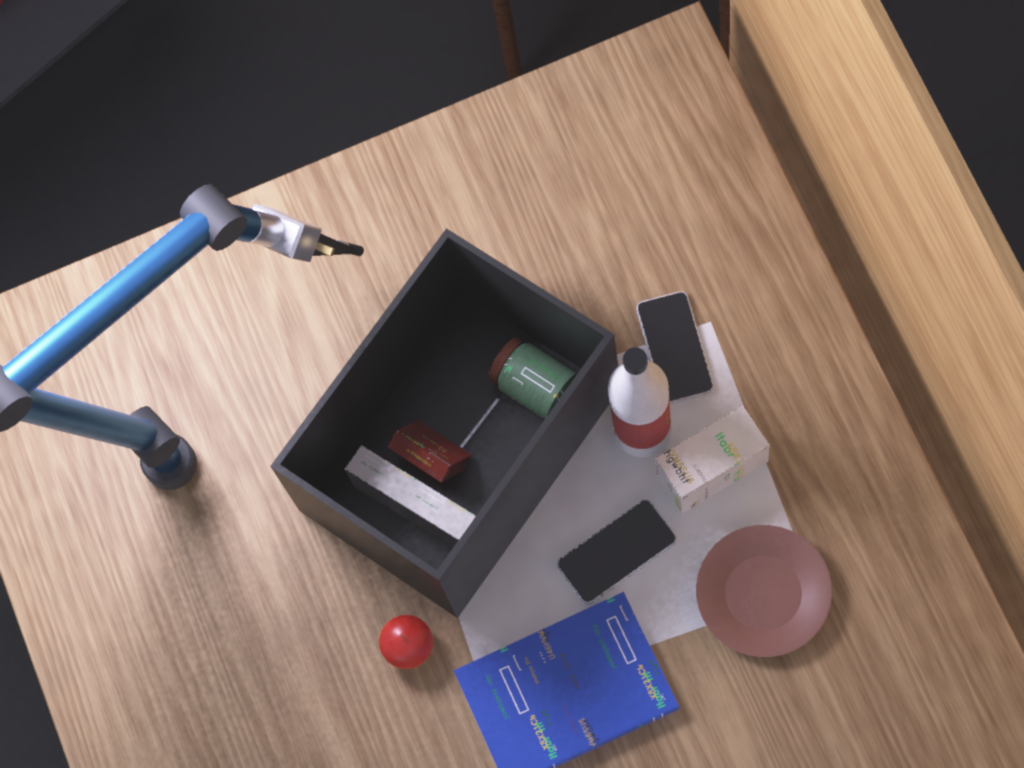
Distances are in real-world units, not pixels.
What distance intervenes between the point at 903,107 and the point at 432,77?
1748mm

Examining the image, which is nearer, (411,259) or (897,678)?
(897,678)

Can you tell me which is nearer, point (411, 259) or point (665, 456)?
point (665, 456)

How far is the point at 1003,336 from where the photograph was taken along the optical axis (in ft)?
8.964

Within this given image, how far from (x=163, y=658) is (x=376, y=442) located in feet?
1.312

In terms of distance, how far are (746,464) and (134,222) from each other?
161.0 cm

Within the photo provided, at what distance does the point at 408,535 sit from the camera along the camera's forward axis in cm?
318.1

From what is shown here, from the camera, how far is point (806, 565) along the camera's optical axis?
311.6 cm

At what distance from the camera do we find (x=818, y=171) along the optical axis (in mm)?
3344

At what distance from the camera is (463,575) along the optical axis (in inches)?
119.54

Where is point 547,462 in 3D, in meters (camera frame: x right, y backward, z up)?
(0.046, -3.091, -0.101)

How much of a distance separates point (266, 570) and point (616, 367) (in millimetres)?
536

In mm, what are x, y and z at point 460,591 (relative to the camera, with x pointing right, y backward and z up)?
(-66, -3072, -265)

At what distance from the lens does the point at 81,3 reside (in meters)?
4.460

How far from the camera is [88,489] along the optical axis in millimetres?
3241

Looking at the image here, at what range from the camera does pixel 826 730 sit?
10.040 ft

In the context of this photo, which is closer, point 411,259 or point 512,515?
point 512,515

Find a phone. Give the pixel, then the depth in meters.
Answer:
(616, 551), 3.145 meters
